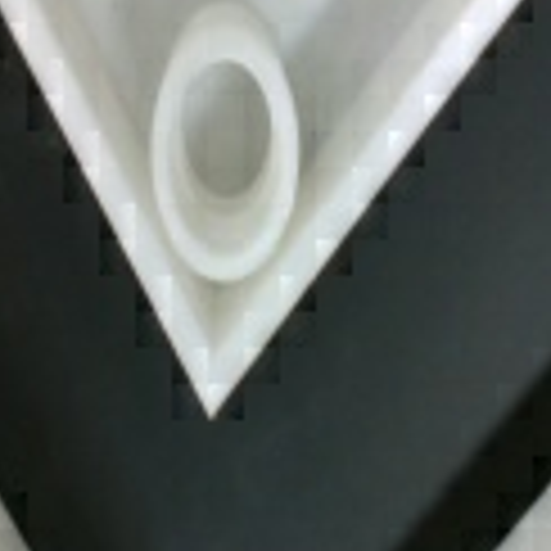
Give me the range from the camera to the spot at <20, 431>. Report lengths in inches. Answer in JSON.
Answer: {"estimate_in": 7.5}
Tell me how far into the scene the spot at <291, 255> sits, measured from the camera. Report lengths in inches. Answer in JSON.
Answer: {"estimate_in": 6.3}
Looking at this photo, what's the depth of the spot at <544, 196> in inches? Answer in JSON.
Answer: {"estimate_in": 7.5}
